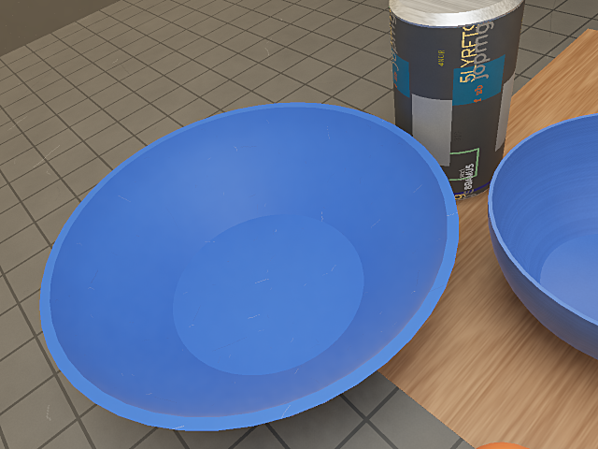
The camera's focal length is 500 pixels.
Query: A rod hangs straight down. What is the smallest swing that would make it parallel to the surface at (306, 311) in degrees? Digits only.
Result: 90
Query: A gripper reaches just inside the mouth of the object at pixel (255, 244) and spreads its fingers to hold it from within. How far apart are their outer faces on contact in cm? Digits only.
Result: 20
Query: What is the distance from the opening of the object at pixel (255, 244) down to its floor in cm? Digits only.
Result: 5
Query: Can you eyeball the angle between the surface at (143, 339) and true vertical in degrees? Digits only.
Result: 43
